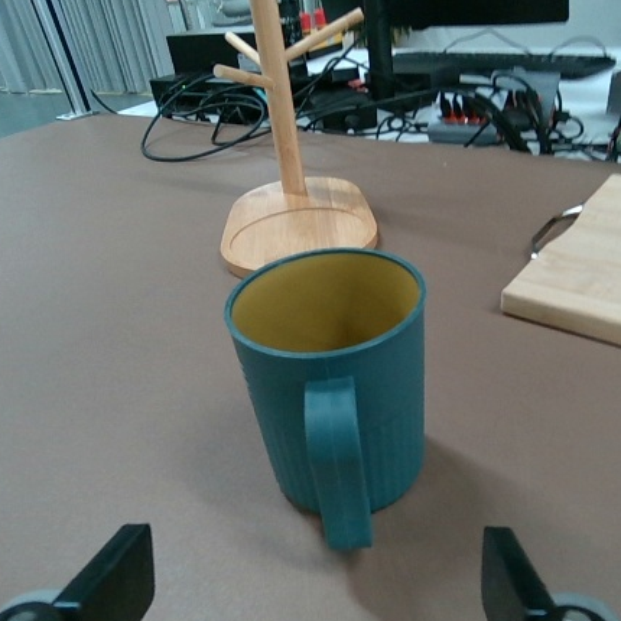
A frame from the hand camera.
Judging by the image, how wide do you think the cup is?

Best guess: 7.2 cm.

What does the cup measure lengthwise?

Best guess, 12.6 cm.

